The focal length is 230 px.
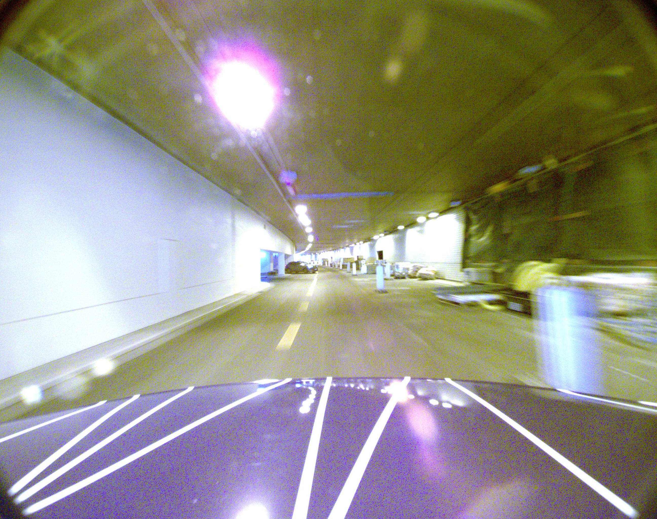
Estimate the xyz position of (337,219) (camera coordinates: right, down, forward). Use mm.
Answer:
(552, -2936, 15832)

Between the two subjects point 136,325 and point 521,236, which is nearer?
point 136,325

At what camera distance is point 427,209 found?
13.4 metres

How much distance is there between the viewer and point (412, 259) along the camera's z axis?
20.2 metres

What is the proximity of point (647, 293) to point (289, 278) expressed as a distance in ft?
65.3

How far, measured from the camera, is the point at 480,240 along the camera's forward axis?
441 inches

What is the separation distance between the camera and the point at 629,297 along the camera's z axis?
16.7ft

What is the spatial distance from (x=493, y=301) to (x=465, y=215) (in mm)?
6973

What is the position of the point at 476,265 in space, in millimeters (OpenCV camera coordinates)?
(7345, 199, 11513)

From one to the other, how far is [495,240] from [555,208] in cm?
265

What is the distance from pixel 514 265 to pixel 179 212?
12.1m

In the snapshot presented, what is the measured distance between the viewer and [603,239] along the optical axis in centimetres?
629

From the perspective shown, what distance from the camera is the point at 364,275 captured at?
2256cm

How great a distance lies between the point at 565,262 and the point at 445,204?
20.1 ft

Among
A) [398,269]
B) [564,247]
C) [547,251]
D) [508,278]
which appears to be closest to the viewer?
[564,247]

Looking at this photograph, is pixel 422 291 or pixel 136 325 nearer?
pixel 136 325

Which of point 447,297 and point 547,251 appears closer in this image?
point 447,297

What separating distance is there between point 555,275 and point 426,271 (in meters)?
9.15

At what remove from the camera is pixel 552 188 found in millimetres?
7625

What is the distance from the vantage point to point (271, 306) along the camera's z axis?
28.7 feet

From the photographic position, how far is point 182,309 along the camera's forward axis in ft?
21.5

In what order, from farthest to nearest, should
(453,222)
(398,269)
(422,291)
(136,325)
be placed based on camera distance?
1. (398,269)
2. (453,222)
3. (422,291)
4. (136,325)

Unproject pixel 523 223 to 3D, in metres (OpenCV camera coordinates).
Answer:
(7.35, -1.48, 8.76)
